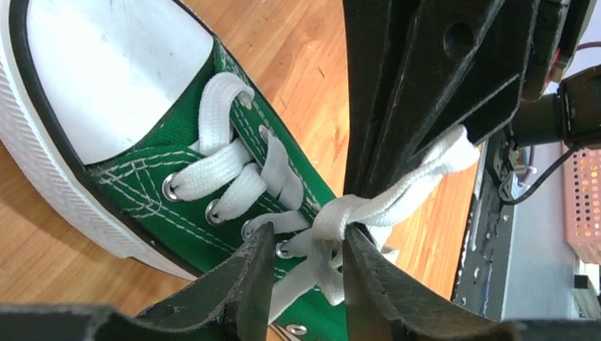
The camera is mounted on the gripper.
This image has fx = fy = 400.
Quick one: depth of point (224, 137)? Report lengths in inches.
5.5

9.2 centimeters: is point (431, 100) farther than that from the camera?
Yes.

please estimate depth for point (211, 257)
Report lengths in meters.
0.141

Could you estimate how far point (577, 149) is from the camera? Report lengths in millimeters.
461

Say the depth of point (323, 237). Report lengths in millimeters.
137

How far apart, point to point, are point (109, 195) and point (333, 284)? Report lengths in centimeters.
8.1

